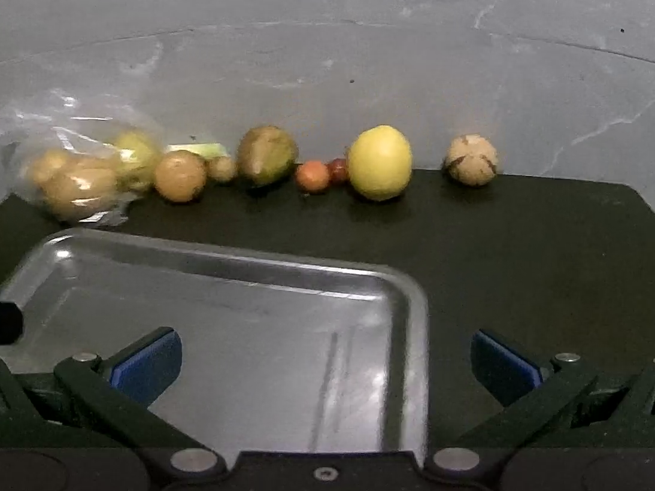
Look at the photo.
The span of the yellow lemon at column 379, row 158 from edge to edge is 0.054 metres.
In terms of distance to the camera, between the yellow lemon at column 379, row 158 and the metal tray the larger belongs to the yellow lemon.
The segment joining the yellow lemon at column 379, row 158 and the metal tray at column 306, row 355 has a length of 0.179 metres.
